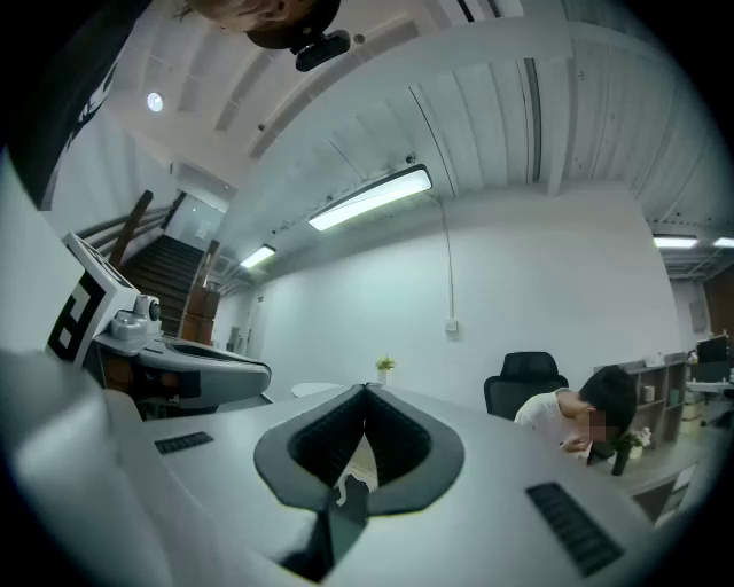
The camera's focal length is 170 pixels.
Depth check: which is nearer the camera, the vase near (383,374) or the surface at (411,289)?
The vase near (383,374).
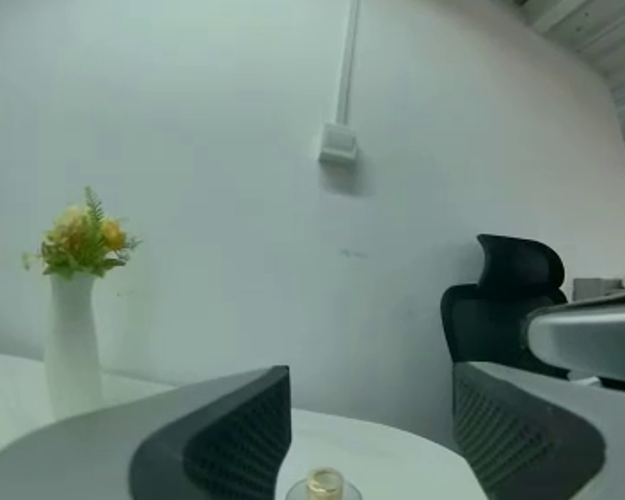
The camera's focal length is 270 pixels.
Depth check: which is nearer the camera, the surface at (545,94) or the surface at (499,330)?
The surface at (499,330).
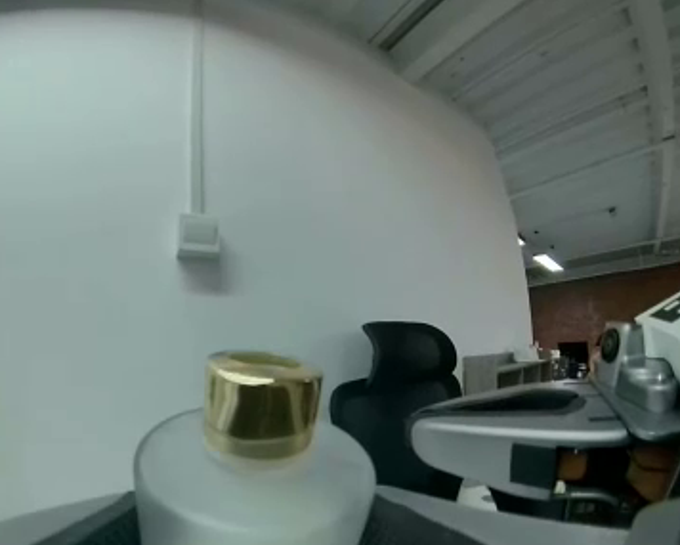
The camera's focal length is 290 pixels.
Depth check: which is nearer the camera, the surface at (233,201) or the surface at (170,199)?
The surface at (170,199).
